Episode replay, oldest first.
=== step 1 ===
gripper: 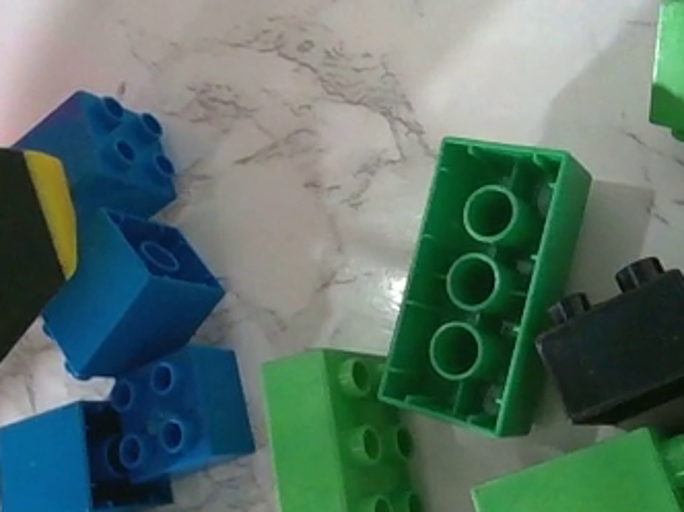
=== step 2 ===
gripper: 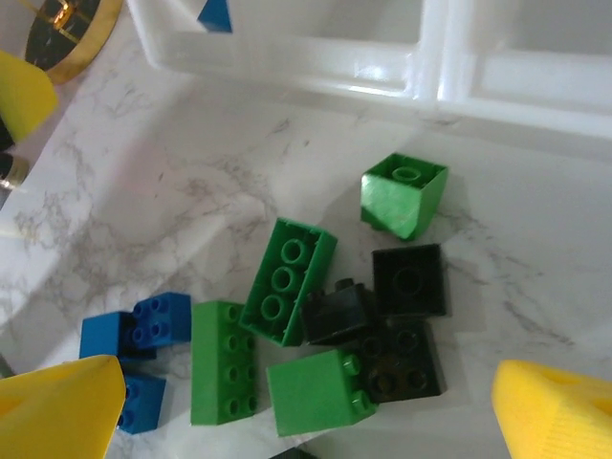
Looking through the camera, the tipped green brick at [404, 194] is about 17.4 cm away.
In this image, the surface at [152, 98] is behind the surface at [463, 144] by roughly 14.6 cm.
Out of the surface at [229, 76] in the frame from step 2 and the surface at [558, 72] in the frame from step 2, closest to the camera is the surface at [558, 72] in the frame from step 2.
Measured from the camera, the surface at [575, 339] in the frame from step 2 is 15.4 cm away.
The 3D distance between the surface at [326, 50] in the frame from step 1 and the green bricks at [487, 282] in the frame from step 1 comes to 9.6 cm.
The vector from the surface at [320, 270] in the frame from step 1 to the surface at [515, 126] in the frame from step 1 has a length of 6.8 cm.
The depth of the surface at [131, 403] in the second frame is 23.3 cm.
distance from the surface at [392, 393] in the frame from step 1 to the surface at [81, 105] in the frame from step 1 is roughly 13.1 cm
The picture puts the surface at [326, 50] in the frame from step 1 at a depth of 24.4 cm.
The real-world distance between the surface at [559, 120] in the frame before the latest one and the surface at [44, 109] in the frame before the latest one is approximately 20.2 cm.
